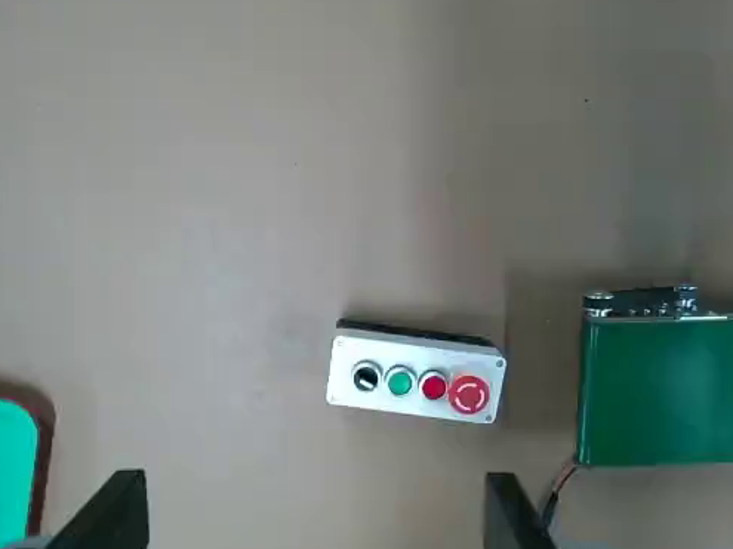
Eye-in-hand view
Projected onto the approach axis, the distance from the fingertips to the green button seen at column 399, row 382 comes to 0.392 meters.
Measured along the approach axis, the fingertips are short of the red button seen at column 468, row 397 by 0.382 meters.
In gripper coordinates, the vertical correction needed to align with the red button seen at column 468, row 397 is 0.095 meters down.
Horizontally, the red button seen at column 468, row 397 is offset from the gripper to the right.
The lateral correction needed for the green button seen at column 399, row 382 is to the right.
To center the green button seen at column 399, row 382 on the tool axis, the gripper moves 0.048 meters to the right and 0.084 meters down.
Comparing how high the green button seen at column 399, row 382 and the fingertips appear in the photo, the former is higher.
